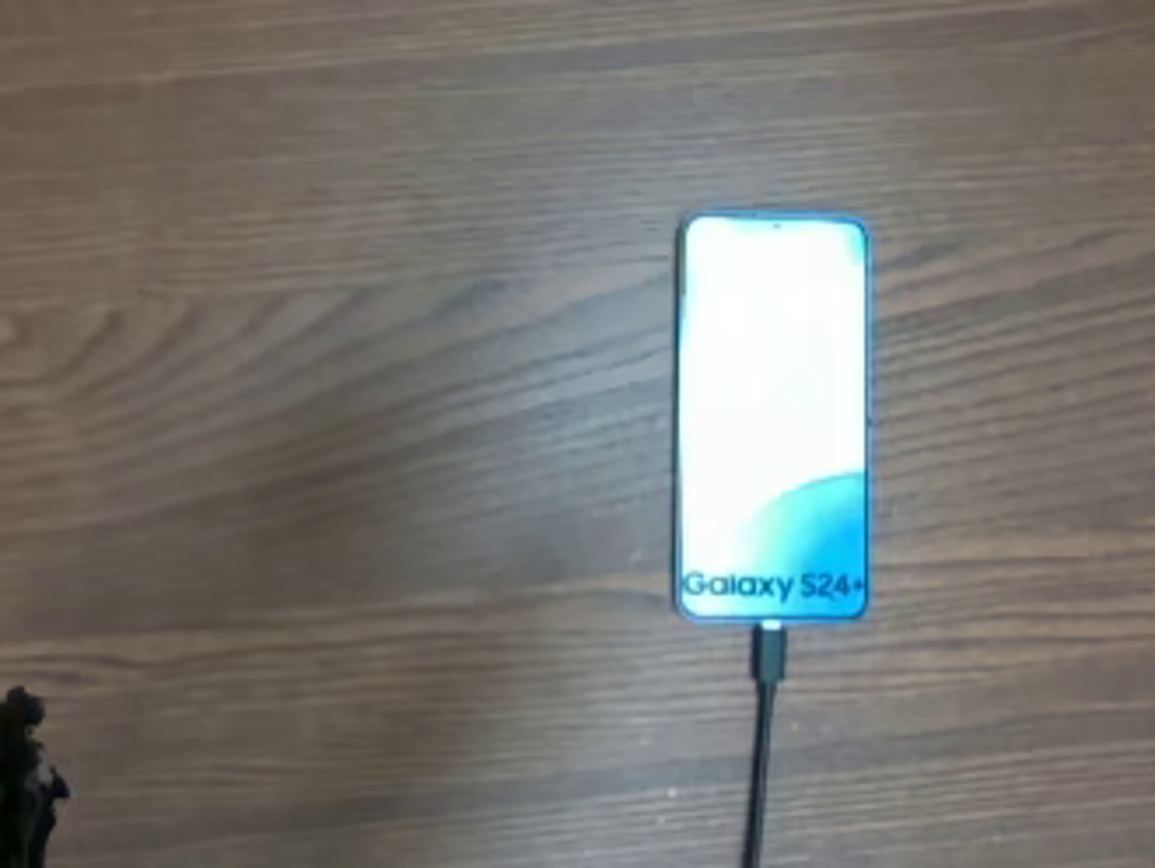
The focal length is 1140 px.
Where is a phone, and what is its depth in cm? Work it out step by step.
Pixel: (775, 264)
Edges: (771, 215), (771, 621)
Size in the image = 621 - 215 = 406 px
Actual size ~ 15.8 cm
Distance from the camera = focal length * actual size / size in the image = 1140 * 15.8 / 406 = 44.4 cm
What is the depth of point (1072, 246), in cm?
46.9
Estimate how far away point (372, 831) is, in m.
0.43
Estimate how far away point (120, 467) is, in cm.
43.2
